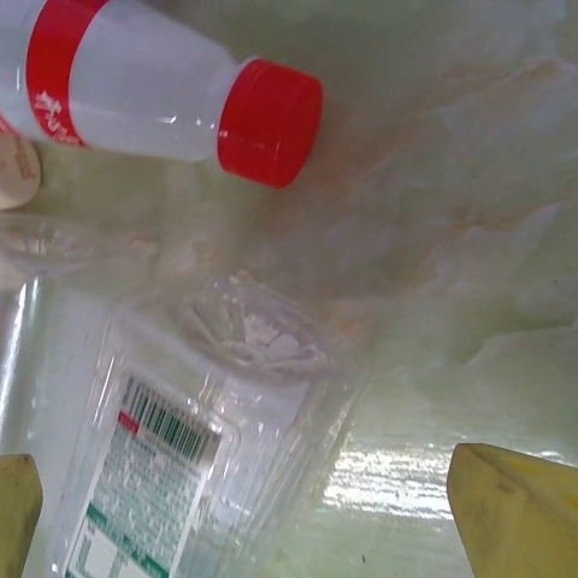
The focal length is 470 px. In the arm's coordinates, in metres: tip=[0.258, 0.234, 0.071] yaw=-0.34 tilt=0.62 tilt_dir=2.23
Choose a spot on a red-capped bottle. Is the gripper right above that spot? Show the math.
Red-capped bottle: pixel (123, 86)
Where the gripper would land: (250, 467)
Error right in the image ≈ -0.045 m
Error up in the image ≈ 0.087 m
Image right, in the arm's axes = (cos(yaw), sin(yaw)) = (cos(-0.34), sin(-0.34)) = (0.943, -0.333)
Image up, in the arm's axes = (-sin(yaw), cos(yaw)) = (0.333, 0.943)
Move = error right * image right + error up * image up = -0.045 * (0.943, -0.333) + 0.087 * (0.333, 0.943) = (-0.013, 0.097) m
Goal = tip + move = (0.258, 0.234) + (-0.013, 0.097) = (0.245, 0.331) m
Distance to move = sqrt((-0.013)^2 + 0.097^2) = 0.098 m
Lined up (within 0.02 m)? 0.098 >= 0.02, so no
